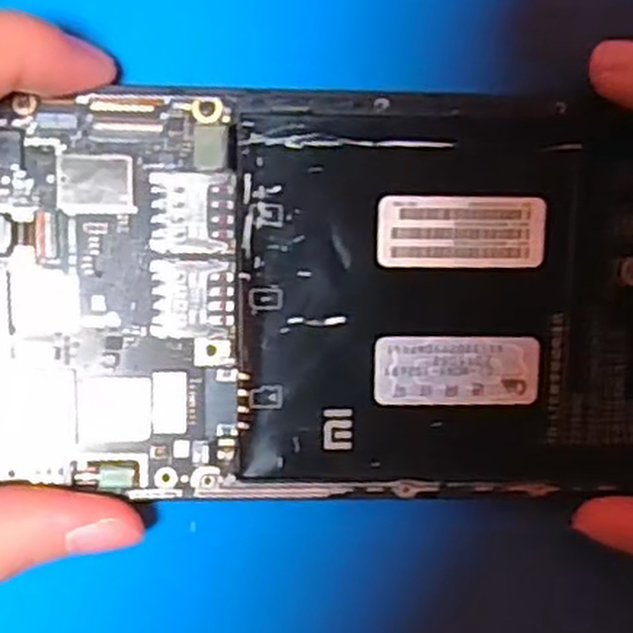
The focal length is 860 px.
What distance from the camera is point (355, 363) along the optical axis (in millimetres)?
160

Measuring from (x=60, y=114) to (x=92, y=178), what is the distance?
0.039ft

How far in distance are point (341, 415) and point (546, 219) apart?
0.052 metres

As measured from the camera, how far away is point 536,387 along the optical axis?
0.163 metres

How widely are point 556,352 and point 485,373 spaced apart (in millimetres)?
14

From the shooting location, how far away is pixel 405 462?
161 mm

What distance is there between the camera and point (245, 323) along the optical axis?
0.155m

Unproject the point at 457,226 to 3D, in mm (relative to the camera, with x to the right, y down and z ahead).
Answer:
(26, -16, 160)

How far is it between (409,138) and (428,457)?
58mm

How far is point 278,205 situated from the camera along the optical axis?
6.16 inches

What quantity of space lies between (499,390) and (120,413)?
0.070 meters

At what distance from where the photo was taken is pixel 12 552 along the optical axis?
0.466 ft

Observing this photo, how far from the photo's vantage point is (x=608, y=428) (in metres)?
0.164

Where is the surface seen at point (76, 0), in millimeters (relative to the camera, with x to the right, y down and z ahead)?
(-42, -55, 155)

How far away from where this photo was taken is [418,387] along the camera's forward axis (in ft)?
0.526

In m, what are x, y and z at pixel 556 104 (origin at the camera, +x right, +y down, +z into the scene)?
(0.042, -0.037, 0.159)

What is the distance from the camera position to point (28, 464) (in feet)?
0.493

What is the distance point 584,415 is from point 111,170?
97mm
